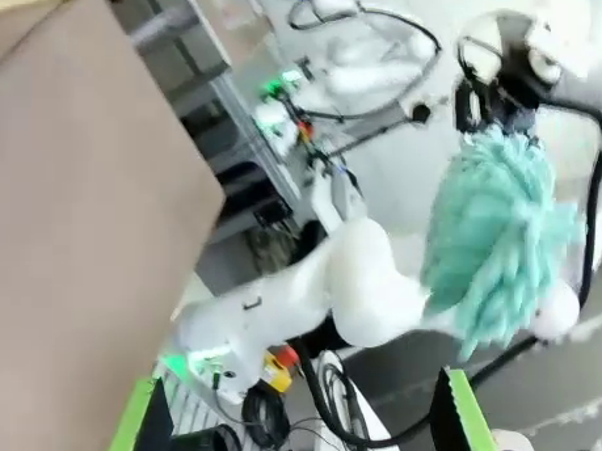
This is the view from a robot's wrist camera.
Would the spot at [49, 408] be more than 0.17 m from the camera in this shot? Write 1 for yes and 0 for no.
1
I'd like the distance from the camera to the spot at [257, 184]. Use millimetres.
about 2110 mm
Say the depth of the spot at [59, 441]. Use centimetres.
about 37.2 cm
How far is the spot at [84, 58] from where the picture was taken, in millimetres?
about 731 mm
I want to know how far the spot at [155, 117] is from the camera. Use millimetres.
about 903 mm
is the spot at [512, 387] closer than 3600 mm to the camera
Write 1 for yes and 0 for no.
1
